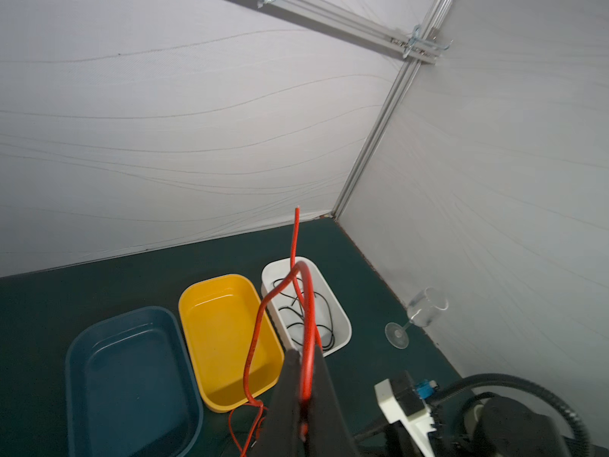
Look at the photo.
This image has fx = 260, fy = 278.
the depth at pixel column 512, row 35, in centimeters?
55.2

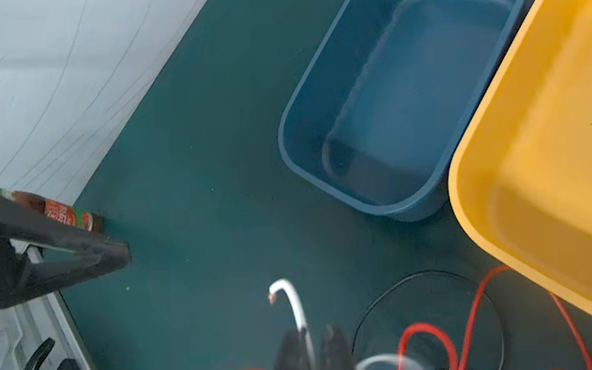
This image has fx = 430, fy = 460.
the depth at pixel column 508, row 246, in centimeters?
31.2

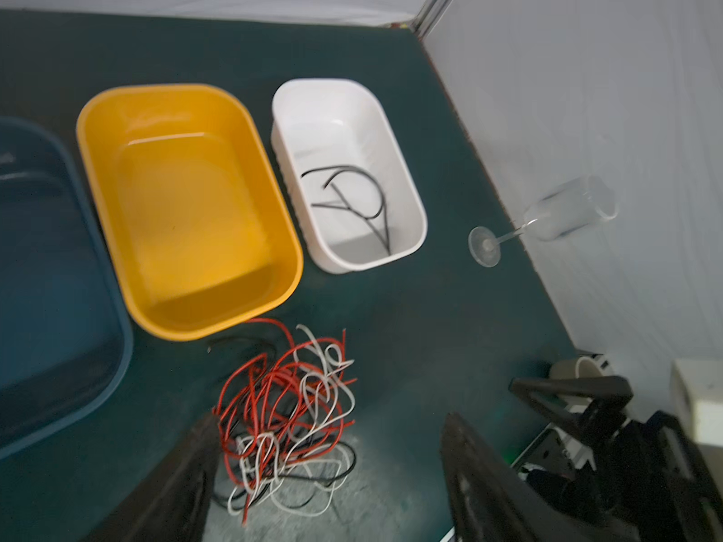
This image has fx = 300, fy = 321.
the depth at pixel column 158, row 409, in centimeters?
27.8

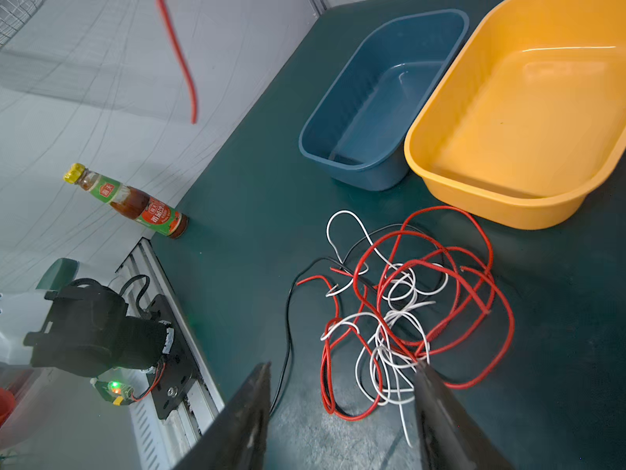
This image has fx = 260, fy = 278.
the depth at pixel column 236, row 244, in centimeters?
46.4

